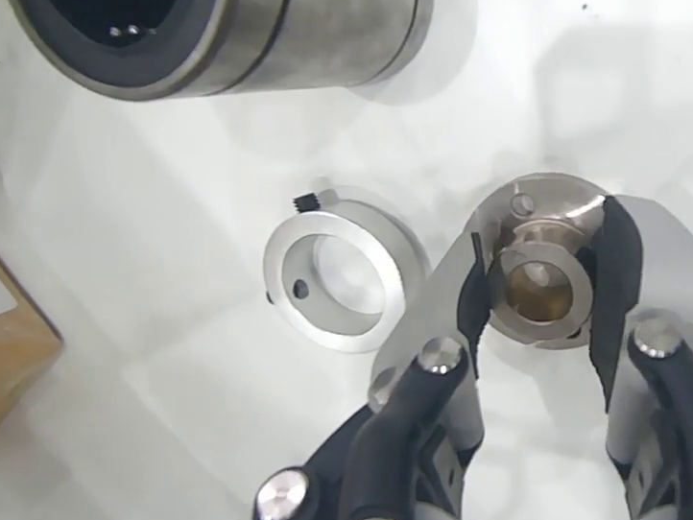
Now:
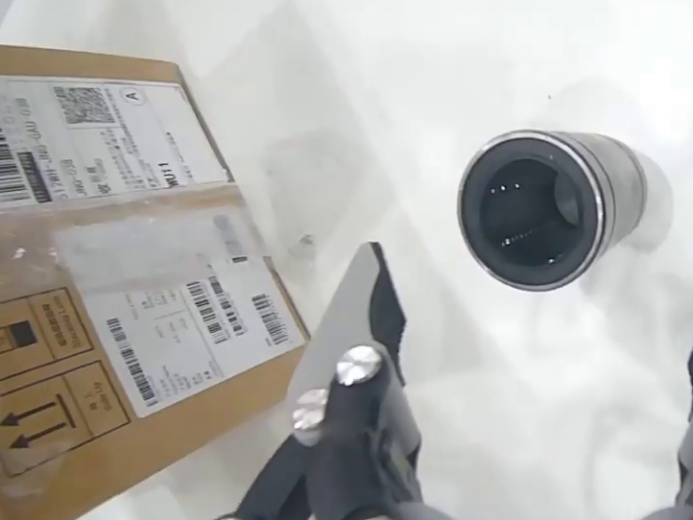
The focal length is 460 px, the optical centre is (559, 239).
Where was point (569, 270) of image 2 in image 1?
[197, 45]
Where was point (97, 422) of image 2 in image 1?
out of view
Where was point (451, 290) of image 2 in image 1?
[184, 195]
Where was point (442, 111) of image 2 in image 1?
out of view
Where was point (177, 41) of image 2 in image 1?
out of view
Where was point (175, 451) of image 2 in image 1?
out of view
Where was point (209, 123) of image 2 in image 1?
out of view
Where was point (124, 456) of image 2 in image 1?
out of view
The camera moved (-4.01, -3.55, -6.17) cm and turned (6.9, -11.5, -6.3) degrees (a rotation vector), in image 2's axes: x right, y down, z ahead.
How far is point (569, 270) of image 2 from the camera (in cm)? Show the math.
Same point in image 1: (197, 45)
Lens distortion: too large to triangulate
Depth ≈ 14.2 cm
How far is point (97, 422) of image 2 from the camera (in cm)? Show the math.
Same point in image 1: out of view, so can't triangulate
Depth ≈ 18.9 cm
